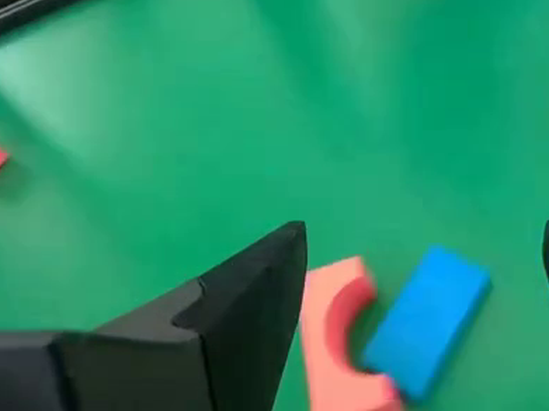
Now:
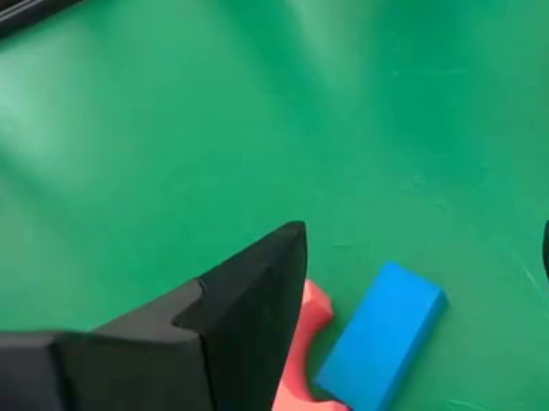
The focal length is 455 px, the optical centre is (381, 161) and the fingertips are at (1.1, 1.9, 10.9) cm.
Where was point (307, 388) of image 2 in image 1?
[353, 363]
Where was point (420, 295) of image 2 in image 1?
[466, 278]
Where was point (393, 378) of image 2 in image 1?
[440, 355]
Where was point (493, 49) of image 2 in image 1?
[535, 45]
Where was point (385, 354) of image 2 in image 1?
[432, 333]
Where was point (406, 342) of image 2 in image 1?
[454, 322]
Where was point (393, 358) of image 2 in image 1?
[440, 337]
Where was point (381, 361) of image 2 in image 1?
[427, 339]
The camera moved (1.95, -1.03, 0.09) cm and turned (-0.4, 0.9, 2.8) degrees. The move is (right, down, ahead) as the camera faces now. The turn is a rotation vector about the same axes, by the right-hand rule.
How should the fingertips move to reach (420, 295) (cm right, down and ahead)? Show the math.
Same point in image 1: (466, 278)
Lens distortion: small
Without the rotation = (466, 278) rotated by (0.4, -0.9, -2.8) degrees = (464, 270)
Disparity in x = 464 − 420 = 44 px
Pixels from centre = 464 − 381 = 83 px
Depth = (focal length × move right − pixels from centre × move ahead) ÷ disparity = (455 × 1.95 − 83 × 0.09) ÷ 44 = (887.25 − 7.47) ÷ 44 = 879.78 ÷ 44 = 20.0 cm
Right of the camera = (x − centre x) × depth ÷ focal length = (420 − 381) × 20.0 ÷ 455 = 1.7 cm
Down from the camera = (y − centre y) × depth ÷ focal length = (295 − 161) × 20.0 ÷ 455 = 5.9 cm
From the fingertips = (right, down, depth) − fingertips = (1.7, 5.9, 20.0) − (1.1, 1.9, 10.9) = (0.6, 4.0, 9.1) cm
If I closed now, would that point be between the fingertips? no
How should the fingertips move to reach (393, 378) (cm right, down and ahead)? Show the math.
Same point in image 1: (440, 355)
Lens distortion: small
Without the rotation = (440, 355) rotated by (0.4, -0.9, -2.8) degrees = (442, 348)
Disparity in x = 442 − 393 = 49 px
Pixels from centre = 442 − 381 = 61 px
Depth = (focal length × move right − pixels from centre × move ahead) ÷ disparity = (455 × 1.95 − 61 × 0.09) ÷ 49 = (887.25 − 5.49) ÷ 49 = 881.76 ÷ 49 = 18.0 cm
Right of the camera = (x − centre x) × depth ÷ focal length = (393 − 381) × 18.0 ÷ 455 = 0.5 cm
Down from the camera = (y − centre y) × depth ÷ focal length = (378 − 161) × 18.0 ÷ 455 = 8.6 cm
From the fingertips = (right, down, depth) − fingertips = (0.5, 8.6, 18.0) − (1.1, 1.9, 10.9) = (-0.6, 6.7, 7.1) cm
If I closed now, would that point be between the fingertips? no
